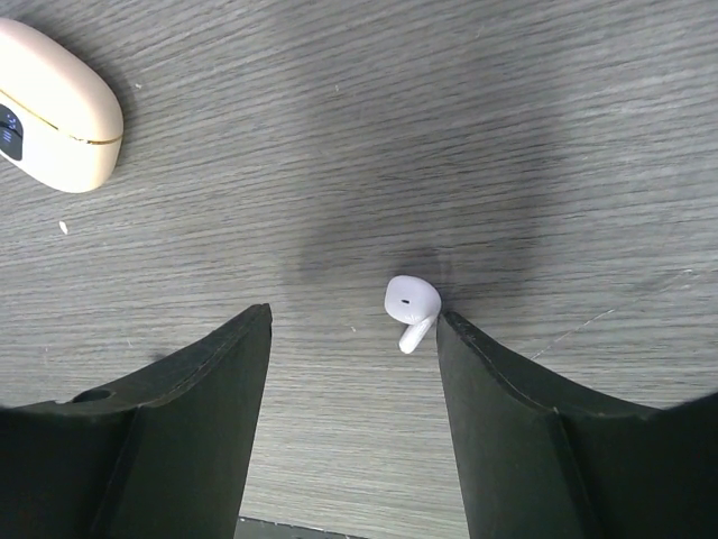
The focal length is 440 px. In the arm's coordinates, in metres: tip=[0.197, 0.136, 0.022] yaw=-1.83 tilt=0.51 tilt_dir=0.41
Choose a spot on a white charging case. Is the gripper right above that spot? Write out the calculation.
White charging case: pixel (61, 115)
Spot straight below the gripper: (362, 305)
Gap right in the picture ≈ -0.088 m
Gap up in the picture ≈ 0.064 m
Picture right, in the arm's axes = (cos(yaw), sin(yaw)) = (cos(-1.83), sin(-1.83)) = (-0.256, -0.967)
Picture up, in the arm's axes = (-sin(yaw), cos(yaw)) = (0.967, -0.256)
Move = gap right × picture right + gap up × picture up = -0.088 × (-0.256, -0.967) + 0.064 × (0.967, -0.256) = (0.084, 0.069) m
Goal = tip + move = (0.197, 0.136) + (0.084, 0.069) = (0.281, 0.205) m
Distance to move = √(0.084² + 0.069²) = 0.109 m
Lined up (within 0.02 m)? 0.109 ≥ 0.02, so no
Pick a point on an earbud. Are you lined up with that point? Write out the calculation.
Earbud: pixel (412, 302)
Spot straight below the gripper: (362, 305)
Gap right in the picture ≈ 0.020 m
Gap up in the picture ≈ 0.011 m
Picture right, in the arm's axes = (cos(yaw), sin(yaw)) = (cos(-1.83), sin(-1.83)) = (-0.256, -0.967)
Picture up, in the arm's axes = (-sin(yaw), cos(yaw)) = (0.967, -0.256)
Move = gap right × picture right + gap up × picture up = 0.020 × (-0.256, -0.967) + 0.011 × (0.967, -0.256) = (0.006, -0.022) m
Goal = tip + move = (0.197, 0.136) + (0.006, -0.022) = (0.203, 0.114) m
Distance to move = √(0.006² + (-0.022)²) = 0.023 m
Lined up (within 0.02 m)? 0.023 ≥ 0.02, so no
